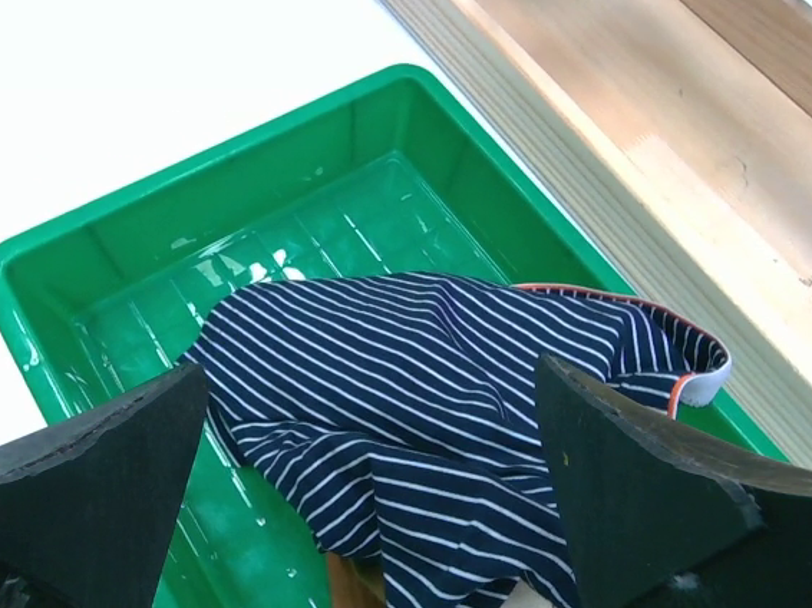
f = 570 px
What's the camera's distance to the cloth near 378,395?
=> 21.9cm.
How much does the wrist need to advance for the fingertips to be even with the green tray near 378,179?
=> 20.3cm.
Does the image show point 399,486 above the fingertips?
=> No.
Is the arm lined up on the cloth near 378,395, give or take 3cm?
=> No.
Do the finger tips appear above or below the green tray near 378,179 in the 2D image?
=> Below.
